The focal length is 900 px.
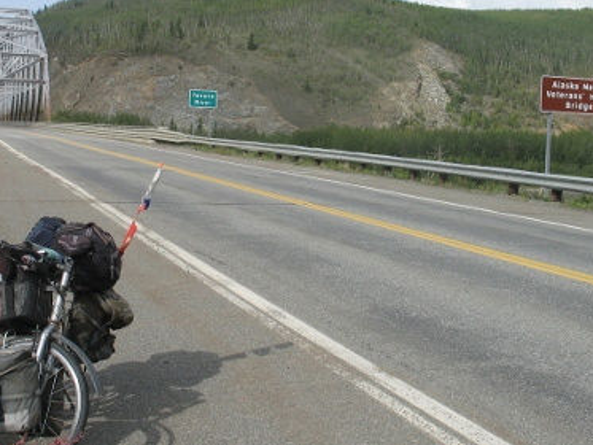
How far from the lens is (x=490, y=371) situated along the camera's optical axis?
590 cm

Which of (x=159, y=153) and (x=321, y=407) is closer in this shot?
(x=321, y=407)

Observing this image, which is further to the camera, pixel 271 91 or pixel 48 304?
pixel 271 91

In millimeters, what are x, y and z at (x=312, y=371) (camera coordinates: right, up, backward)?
(96, -934, -5800)

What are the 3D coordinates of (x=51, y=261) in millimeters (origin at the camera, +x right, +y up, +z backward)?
(-1207, -193, -4405)

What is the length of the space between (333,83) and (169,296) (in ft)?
211

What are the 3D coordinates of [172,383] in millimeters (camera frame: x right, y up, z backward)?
(-754, -977, -5519)

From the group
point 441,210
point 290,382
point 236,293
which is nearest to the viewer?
point 290,382

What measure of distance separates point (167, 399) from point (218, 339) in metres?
1.30

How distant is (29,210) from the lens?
13.4 m

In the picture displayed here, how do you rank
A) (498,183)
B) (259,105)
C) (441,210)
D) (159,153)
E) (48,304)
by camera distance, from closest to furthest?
(48,304)
(441,210)
(498,183)
(159,153)
(259,105)

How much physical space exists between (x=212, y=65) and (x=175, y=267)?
203ft

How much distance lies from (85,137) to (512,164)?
79.0 feet

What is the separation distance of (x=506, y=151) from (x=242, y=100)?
33006 millimetres

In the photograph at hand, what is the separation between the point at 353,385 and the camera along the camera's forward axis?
18.1ft

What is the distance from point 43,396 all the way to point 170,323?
8.83 ft

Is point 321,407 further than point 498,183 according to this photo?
No

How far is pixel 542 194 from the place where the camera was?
19.7m

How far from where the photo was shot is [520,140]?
33992 mm

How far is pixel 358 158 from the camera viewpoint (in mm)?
24773

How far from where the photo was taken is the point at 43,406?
169 inches

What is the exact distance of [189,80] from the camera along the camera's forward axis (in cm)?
6827

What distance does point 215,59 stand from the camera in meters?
71.2
